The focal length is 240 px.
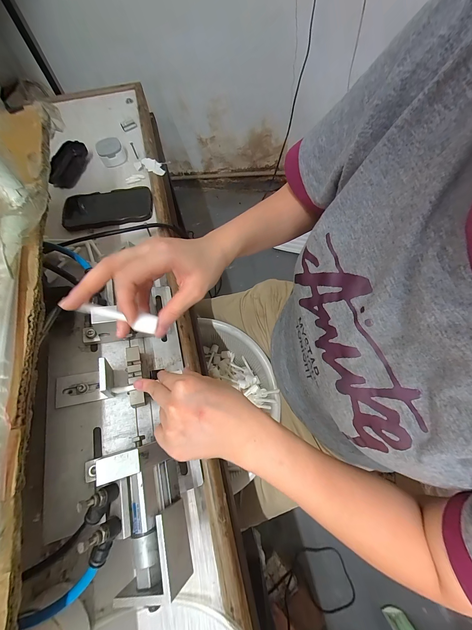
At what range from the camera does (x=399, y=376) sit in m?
0.177

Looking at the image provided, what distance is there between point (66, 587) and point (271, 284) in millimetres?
553

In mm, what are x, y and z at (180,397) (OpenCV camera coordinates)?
(-49, 73, 210)

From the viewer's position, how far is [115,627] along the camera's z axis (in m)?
0.256

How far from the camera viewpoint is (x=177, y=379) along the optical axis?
222 millimetres

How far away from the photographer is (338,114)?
23.2 cm

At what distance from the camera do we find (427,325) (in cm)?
15.4

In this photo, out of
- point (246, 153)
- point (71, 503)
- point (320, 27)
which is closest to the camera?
point (71, 503)

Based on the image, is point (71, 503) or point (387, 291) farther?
point (71, 503)

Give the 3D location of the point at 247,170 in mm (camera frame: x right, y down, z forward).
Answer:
(67, -857, 1409)

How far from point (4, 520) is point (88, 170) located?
586mm

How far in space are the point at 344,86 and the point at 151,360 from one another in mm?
1200

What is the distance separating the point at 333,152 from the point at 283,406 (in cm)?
41.2

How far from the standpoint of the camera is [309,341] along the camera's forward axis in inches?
10.18

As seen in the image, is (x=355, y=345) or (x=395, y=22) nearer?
(x=355, y=345)

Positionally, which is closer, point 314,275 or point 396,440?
point 396,440

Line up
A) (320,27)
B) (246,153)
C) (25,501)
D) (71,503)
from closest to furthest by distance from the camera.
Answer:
(71,503), (25,501), (320,27), (246,153)

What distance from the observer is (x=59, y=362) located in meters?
0.299

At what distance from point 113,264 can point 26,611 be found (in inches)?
14.21

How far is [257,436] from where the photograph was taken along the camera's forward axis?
0.213m

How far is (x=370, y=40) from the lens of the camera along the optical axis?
2.544 feet

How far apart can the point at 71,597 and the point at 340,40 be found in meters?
1.340

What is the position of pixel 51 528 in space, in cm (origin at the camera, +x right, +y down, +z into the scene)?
(-18.2, 21.0, 23.5)
